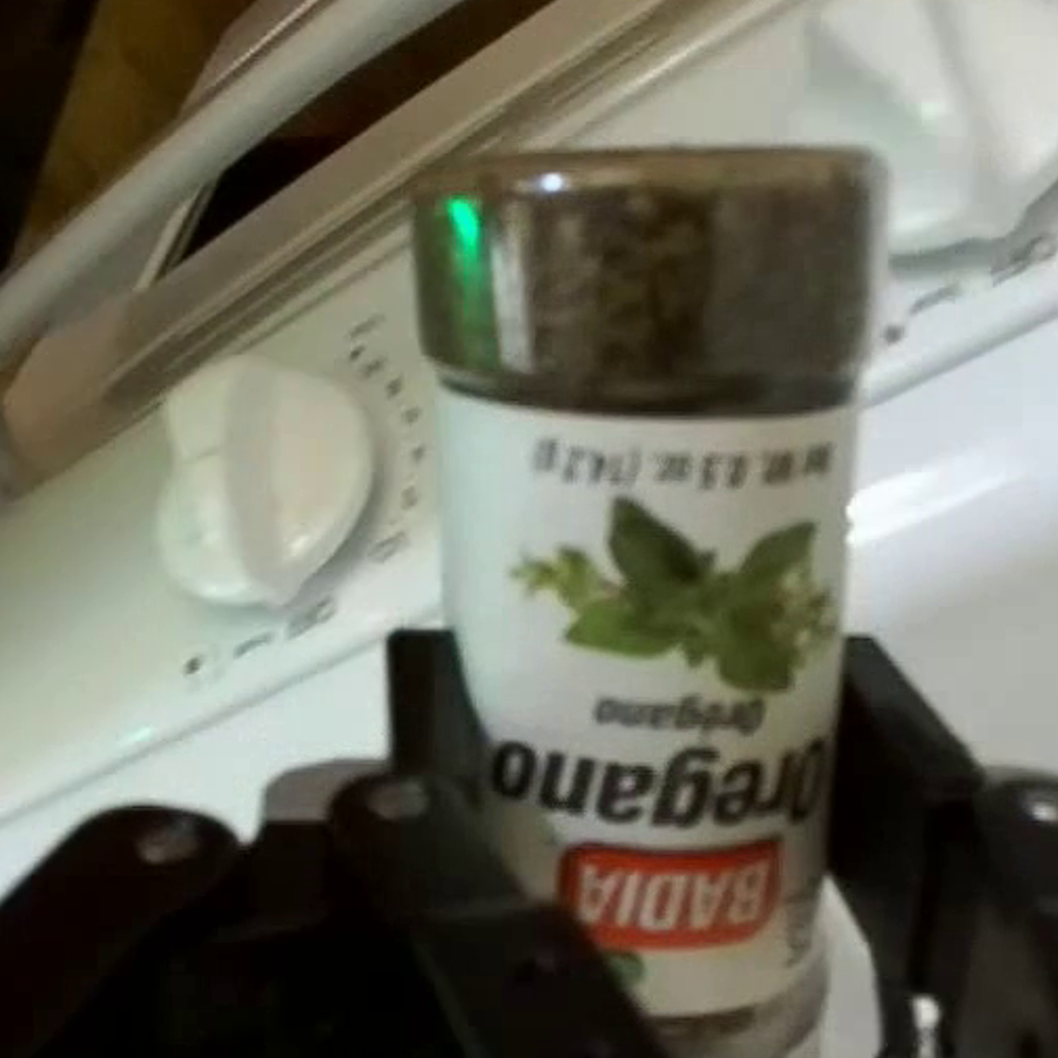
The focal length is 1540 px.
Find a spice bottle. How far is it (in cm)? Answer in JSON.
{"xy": [645, 280], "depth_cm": 12.7}
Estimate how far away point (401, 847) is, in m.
0.119
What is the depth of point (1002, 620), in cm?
24.0
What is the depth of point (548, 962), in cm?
9.7
